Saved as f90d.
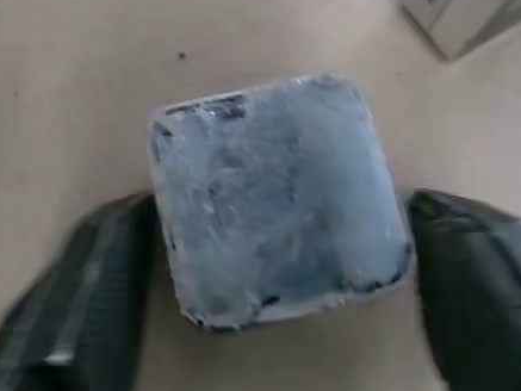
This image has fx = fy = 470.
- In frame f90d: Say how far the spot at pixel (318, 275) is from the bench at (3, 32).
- roughly 94 mm
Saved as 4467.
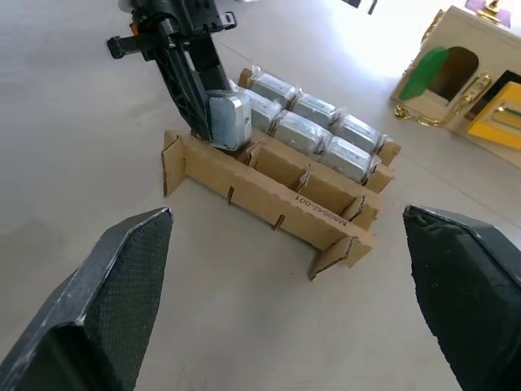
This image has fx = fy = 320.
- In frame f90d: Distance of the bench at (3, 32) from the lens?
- roughly 109 mm
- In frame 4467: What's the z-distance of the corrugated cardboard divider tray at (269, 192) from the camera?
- roughly 254 mm
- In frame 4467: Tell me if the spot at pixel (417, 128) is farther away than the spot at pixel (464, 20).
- yes
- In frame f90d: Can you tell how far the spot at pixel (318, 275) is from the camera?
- roughly 82 mm
